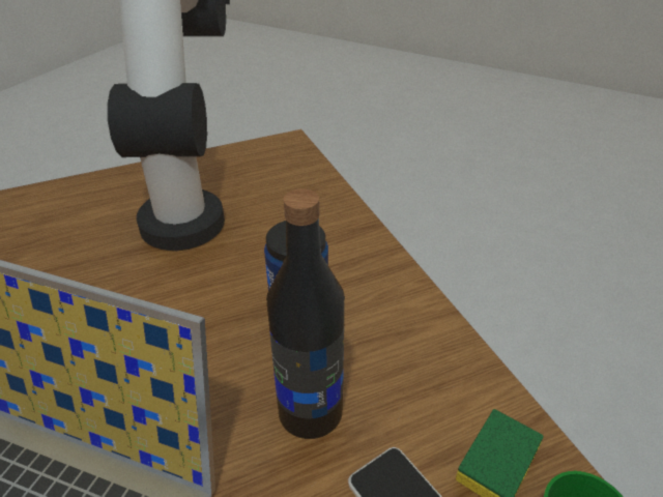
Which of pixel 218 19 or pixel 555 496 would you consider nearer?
pixel 555 496

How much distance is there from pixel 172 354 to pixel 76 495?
0.21 meters

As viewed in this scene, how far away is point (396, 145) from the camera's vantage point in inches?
107.84

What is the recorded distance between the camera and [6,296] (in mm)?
531

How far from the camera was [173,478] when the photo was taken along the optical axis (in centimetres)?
57.4

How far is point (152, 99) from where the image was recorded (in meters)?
0.77

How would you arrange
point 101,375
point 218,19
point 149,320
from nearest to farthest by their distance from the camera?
point 149,320, point 101,375, point 218,19

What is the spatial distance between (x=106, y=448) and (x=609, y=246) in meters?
2.02

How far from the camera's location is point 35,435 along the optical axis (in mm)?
617

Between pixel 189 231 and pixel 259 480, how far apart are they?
1.374 ft

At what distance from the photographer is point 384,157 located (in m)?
2.65

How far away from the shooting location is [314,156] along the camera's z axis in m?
1.12

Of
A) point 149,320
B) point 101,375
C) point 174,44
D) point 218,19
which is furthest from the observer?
point 218,19

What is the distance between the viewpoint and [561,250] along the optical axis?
2105 mm

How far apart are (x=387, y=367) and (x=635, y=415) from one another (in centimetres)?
118.2

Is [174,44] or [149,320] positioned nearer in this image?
[149,320]

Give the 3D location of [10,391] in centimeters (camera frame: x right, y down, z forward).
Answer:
(-35.1, 15.7, 60.6)

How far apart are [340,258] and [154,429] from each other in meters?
0.41

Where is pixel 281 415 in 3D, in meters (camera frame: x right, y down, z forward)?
(-0.057, 0.189, 0.627)

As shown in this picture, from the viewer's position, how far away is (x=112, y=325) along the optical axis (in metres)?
0.50

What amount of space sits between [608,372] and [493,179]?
1.08 metres

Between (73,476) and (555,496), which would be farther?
(73,476)

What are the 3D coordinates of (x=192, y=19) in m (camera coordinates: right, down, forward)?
(-0.234, -0.385, 0.929)
